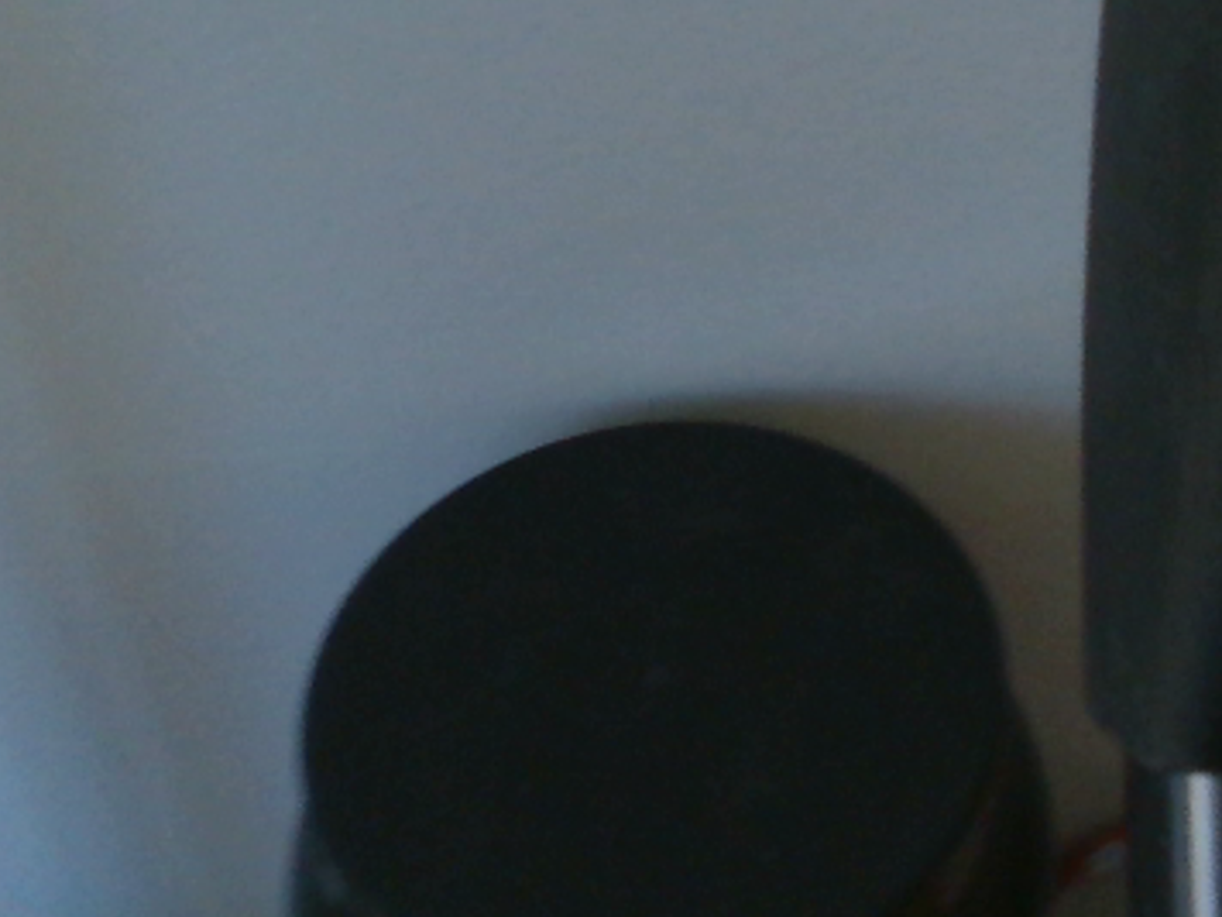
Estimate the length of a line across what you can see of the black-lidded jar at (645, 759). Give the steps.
Actual size ~ 12.0 cm
Opposite edges: (307, 759), (1034, 759)
Size in the image = 1034 - 307 = 727 px
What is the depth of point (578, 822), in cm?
31.1
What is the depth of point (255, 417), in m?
0.374
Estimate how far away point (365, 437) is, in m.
0.378
